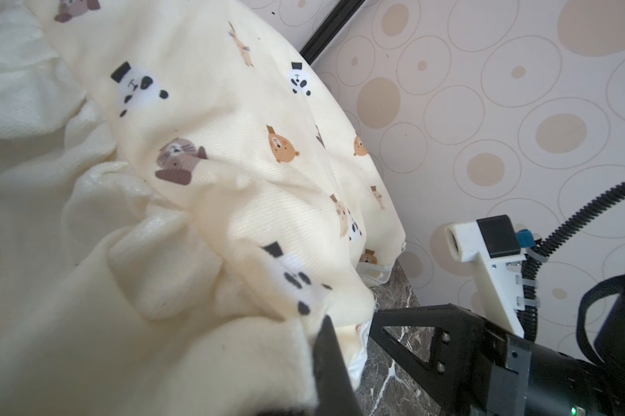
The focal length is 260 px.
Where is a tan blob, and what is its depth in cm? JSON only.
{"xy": [562, 130], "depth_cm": 40.9}
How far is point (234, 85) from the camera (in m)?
0.17
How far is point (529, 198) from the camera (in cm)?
44.9
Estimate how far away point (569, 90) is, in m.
0.40
